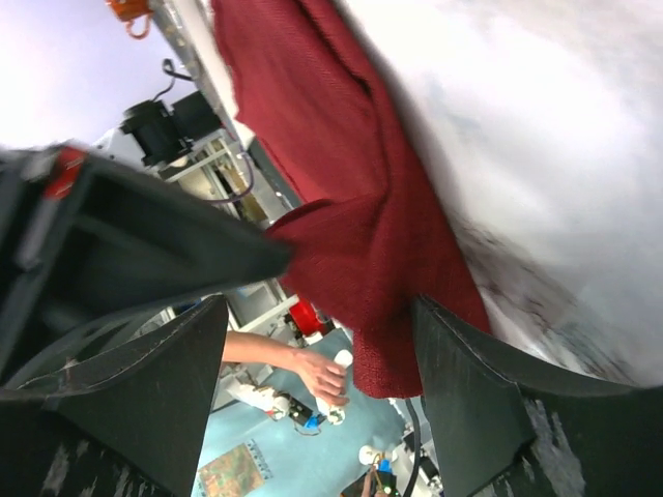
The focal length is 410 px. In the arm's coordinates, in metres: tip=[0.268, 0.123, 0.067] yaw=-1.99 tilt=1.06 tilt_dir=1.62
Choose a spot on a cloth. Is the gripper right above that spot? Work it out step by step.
Cloth: pixel (371, 237)
Going straight down, the gripper lands at: (352, 283)
Error right in the picture ≈ -0.010 m (measured in the arm's xy plane; from this camera angle, the point appears right of the landing spot)
Error up in the picture ≈ 0.004 m
Picture right, in the arm's axes = (cos(yaw), sin(yaw)) = (cos(-1.99), sin(-1.99)) = (-0.407, -0.913)
Picture up, in the arm's axes = (-sin(yaw), cos(yaw)) = (0.913, -0.407)
Move = error right · picture right + error up · picture up = -0.010 · (-0.407, -0.913) + 0.004 · (0.913, -0.407) = (0.008, 0.008) m
Target = tip + move = (0.268, 0.123) + (0.008, 0.008) = (0.276, 0.131) m
Distance to move = √(0.008² + 0.008²) = 0.011 m
Lined up (within 0.02 m)? 0.011 < 0.02, so yes
